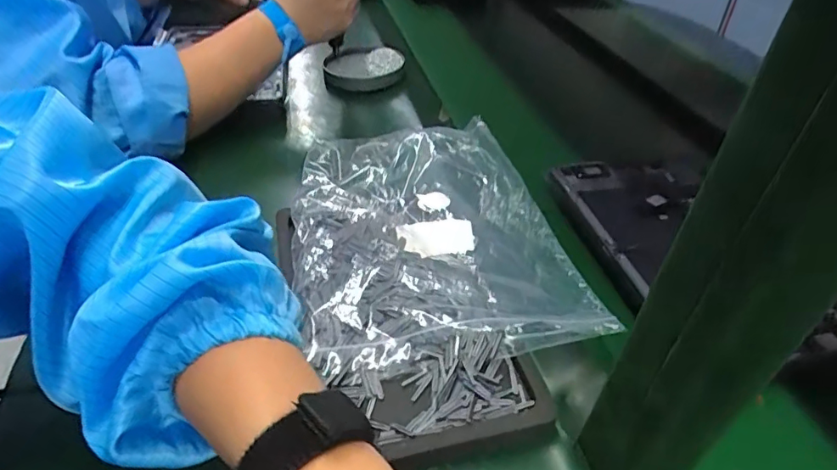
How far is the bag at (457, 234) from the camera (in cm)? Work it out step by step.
Edges: (305, 354), (601, 301)
Real span: about 25.9 cm
Span in the image = sqrt((601 - 305)^2 + (354 - 301)^2) = 301 px
Focal length: about 520 px
Distance from the camera = focal length * real span / span in the image = 520 * 25.9 / 301 = 44.7 cm
